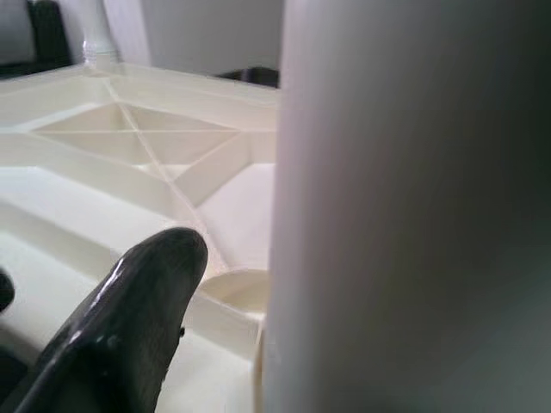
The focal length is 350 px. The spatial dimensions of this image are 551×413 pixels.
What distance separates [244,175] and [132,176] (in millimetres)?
86

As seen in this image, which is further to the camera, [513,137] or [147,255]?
[147,255]

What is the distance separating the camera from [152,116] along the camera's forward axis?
346 millimetres

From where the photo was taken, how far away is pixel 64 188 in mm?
250

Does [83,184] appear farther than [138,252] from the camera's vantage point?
Yes

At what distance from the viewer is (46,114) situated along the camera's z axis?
1.104 feet

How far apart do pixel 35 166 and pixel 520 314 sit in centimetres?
31.9

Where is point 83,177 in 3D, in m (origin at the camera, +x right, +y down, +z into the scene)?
(-0.141, -0.018, 0.257)

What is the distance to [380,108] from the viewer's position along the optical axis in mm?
49

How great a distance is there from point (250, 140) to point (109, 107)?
165 mm

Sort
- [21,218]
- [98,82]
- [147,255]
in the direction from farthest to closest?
[98,82] > [21,218] > [147,255]

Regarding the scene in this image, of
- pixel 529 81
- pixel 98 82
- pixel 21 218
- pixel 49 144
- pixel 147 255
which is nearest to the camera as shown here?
pixel 529 81

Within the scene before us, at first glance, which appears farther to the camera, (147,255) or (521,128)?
(147,255)

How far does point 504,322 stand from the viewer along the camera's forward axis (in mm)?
49

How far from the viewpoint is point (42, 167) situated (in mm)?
272

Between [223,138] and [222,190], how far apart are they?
0.198 ft

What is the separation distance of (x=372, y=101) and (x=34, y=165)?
0.302 m

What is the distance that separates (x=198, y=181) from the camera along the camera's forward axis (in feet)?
0.849

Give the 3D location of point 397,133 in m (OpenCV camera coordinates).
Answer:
(0.017, -0.009, 0.048)

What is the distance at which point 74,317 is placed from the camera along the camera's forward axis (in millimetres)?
61

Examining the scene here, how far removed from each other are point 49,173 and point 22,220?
0.269ft

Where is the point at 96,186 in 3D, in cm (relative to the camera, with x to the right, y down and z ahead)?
(-12.9, -1.2, 25.1)

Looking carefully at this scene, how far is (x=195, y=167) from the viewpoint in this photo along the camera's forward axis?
0.878ft
